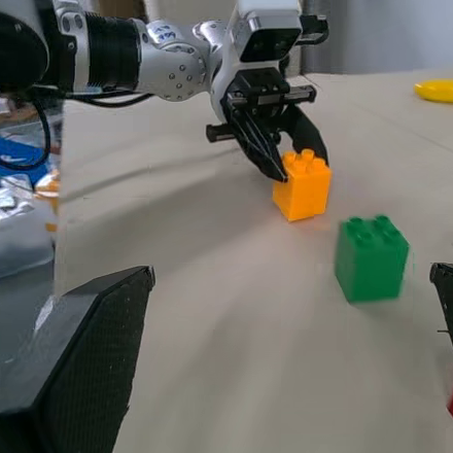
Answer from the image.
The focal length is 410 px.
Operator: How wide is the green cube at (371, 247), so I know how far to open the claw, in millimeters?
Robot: 41 millimeters
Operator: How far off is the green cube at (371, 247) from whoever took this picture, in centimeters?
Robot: 22 centimeters
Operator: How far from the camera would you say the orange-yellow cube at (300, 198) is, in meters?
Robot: 0.30 meters
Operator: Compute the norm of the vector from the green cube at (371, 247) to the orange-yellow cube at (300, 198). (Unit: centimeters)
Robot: 9 centimeters
